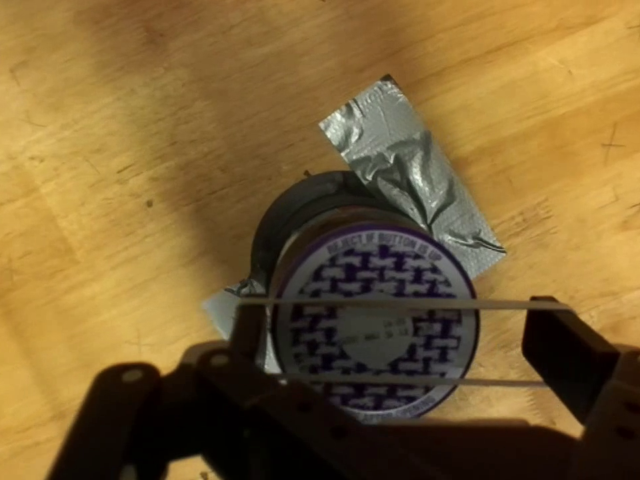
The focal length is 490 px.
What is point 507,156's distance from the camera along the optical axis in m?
0.286

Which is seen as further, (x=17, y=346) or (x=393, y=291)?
(x=17, y=346)

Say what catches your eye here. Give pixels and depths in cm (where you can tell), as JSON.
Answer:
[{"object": "lid", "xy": [379, 267], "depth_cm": 15.2}, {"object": "thin pale elastic", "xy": [503, 305]}]

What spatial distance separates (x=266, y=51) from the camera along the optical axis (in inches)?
10.78

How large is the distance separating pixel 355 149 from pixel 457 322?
5.91 inches

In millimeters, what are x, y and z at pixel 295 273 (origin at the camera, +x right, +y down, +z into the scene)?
(-8, 10, 151)

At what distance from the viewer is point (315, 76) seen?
0.907 ft

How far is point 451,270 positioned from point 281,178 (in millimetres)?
150

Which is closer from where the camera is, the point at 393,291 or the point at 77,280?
the point at 393,291

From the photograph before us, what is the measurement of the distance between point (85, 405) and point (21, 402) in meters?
0.246

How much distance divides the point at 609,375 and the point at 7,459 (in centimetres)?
33.2

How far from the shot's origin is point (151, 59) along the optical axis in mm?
272

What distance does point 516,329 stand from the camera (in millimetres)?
298

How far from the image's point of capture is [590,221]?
0.292 meters

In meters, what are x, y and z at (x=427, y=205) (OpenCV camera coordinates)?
(0.062, -0.020, 0.286)

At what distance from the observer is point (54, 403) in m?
0.292

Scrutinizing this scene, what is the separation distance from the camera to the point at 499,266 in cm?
29.3

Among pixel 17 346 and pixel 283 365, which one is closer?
pixel 283 365
